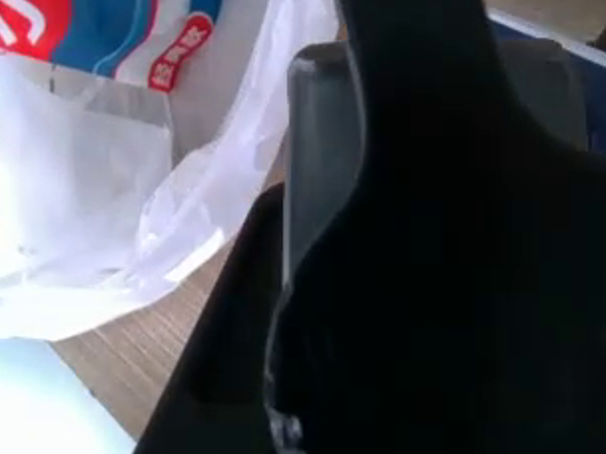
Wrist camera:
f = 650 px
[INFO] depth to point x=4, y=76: 33.5 cm
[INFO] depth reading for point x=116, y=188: 31.2 cm
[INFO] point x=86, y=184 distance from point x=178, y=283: 7.8 cm
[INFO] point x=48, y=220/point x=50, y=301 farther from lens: point x=48, y=220
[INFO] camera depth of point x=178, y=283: 28.1 cm
